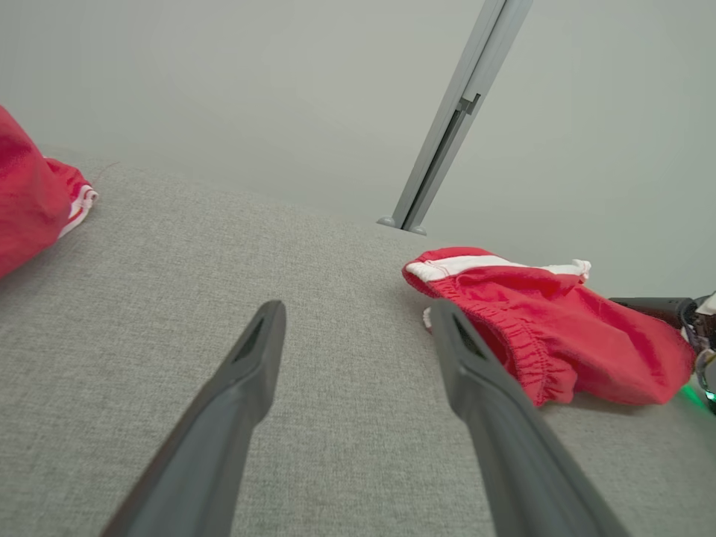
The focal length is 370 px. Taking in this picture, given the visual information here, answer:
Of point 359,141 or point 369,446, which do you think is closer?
point 369,446

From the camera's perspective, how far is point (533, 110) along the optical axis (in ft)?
2.128

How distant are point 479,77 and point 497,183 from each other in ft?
0.646

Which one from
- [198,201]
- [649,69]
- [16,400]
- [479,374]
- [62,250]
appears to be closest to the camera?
[479,374]

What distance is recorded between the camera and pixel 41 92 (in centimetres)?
56.8

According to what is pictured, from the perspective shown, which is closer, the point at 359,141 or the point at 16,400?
the point at 16,400

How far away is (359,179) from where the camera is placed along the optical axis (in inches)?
27.41

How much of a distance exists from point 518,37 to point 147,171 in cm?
58.2

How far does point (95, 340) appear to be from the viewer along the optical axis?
170mm

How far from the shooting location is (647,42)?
59.2 cm

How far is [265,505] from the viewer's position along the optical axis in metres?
0.136

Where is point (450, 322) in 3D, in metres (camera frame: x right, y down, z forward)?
(0.024, 0.014, 0.094)

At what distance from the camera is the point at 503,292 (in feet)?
0.824

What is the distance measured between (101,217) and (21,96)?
530 mm

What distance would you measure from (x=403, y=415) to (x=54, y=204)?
0.207 m

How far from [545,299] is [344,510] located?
223mm

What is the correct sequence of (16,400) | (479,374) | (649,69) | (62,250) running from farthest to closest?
(649,69) → (62,250) → (16,400) → (479,374)

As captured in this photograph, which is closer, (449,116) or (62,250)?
(62,250)

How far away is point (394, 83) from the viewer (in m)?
0.606

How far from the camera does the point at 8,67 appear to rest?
21.40 inches

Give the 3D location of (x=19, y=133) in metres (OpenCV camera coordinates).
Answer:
(-0.151, -0.061, 0.163)

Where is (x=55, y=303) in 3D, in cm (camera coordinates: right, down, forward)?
(-14.9, 1.7, 17.9)

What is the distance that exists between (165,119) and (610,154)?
80.9 cm
